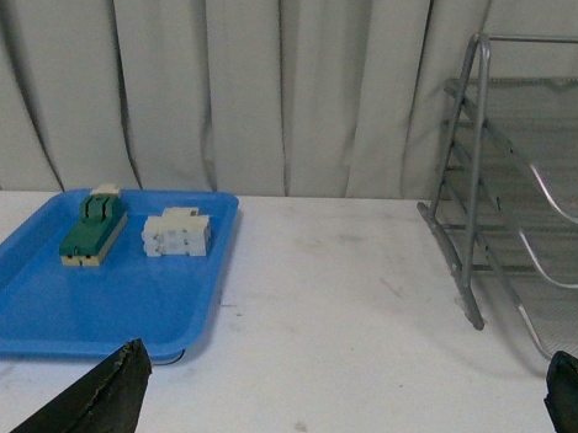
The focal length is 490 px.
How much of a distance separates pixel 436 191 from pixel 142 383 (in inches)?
23.37

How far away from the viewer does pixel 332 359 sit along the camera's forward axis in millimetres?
454

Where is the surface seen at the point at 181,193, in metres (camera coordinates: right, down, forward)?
(-0.150, -0.031, 0.696)

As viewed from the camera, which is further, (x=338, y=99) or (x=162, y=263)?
(x=338, y=99)

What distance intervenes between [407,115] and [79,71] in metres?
0.43

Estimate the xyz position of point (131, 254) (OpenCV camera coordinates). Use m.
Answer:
(-0.194, 0.047, 0.605)

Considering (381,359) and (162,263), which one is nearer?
(381,359)

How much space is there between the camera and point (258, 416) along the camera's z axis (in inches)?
15.54

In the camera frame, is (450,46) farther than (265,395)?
Yes

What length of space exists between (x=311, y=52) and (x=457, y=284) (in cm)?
33.3

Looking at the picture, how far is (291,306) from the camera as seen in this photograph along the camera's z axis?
52.2 centimetres

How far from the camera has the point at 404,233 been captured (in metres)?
0.66

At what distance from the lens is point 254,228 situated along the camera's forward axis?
0.67 meters

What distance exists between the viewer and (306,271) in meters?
0.58

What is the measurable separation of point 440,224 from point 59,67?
53.8 centimetres

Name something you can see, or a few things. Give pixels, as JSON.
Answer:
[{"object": "rack", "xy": [567, 187]}]

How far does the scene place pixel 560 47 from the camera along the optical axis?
0.62 meters

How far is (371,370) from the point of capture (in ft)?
1.45
